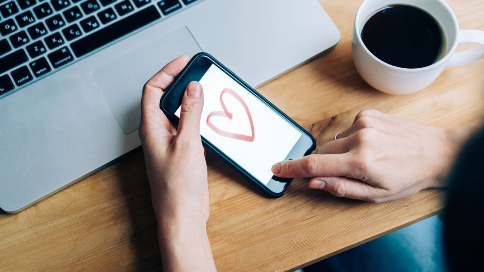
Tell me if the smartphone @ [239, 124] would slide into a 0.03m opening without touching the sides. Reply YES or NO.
NO.
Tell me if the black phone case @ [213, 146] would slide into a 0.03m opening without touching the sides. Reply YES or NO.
NO.
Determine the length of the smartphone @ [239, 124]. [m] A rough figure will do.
0.13m.
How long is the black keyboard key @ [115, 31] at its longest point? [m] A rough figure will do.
0.08m.
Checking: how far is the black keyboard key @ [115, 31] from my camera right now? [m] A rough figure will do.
0.41m.
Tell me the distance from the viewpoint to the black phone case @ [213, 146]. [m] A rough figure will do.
0.38m.
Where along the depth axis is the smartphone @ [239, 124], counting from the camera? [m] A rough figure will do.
0.39m.
